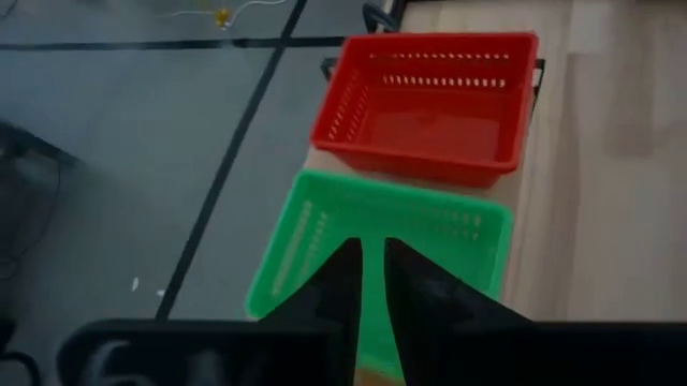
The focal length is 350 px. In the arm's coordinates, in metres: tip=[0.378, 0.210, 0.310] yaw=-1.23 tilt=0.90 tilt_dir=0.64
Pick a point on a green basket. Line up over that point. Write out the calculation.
Green basket: at (454, 226)
Where the gripper would land: (459, 346)
Gap right in the image ≈ 0.019 m
Gap up in the image ≈ 0.069 m
Image right, in the arm's axes = (cos(yaw), sin(yaw)) = (cos(-1.23), sin(-1.23)) = (0.334, -0.942)
Image up, in the arm's axes = (-sin(yaw), cos(yaw)) = (0.942, 0.334)
Move = gap right × image right + gap up × image up = 0.019 × (0.334, -0.942) + 0.069 × (0.942, 0.334) = (0.071, 0.005) m
Target = tip + move = (0.378, 0.210) + (0.071, 0.005) = (0.449, 0.215) m
Distance to move = √(0.071² + 0.005²) = 0.071 m
Lined up before the move (within 0.02 m)? 0.071 ≥ 0.02, so no
